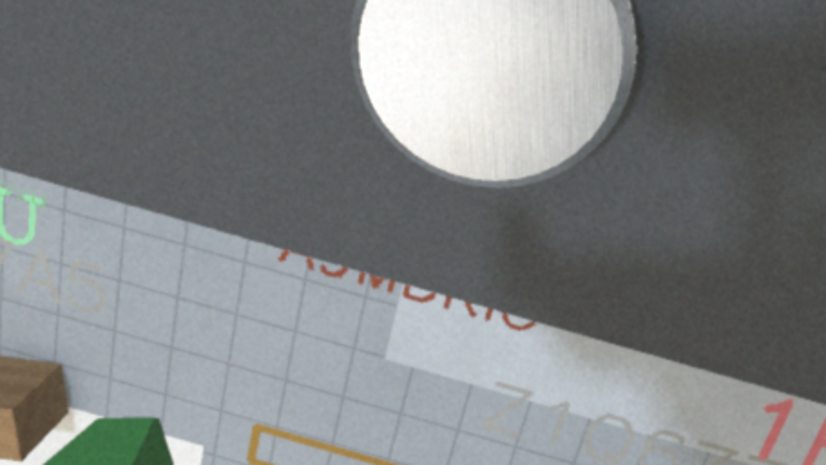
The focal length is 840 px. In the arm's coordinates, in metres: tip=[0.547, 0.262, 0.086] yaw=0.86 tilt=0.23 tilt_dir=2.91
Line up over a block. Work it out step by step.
Block: at (6, 408)
Spot straight below the gripper: (579, 85)
Gap right in the picture ≈ -0.213 m
Gap up in the picture ≈ -0.133 m
Picture right, in the arm's axes = (cos(yaw), sin(yaw)) = (cos(0.86), sin(0.86)) = (0.652, 0.758)
Picture up, in the arm's axes = (-sin(yaw), cos(yaw)) = (-0.758, 0.652)
Move = gap right × picture right + gap up × picture up = -0.213 × (0.652, 0.758) + (-0.133) × (-0.758, 0.652) = (-0.038, -0.248) m
Target = tip + move = (0.547, 0.262) + (-0.038, -0.248) = (0.509, 0.014) m
Length of the move = √((-0.038)² + (-0.248)²) = 0.251 m
Lined up already (within 0.02 m)? 0.251 ≥ 0.02, so no
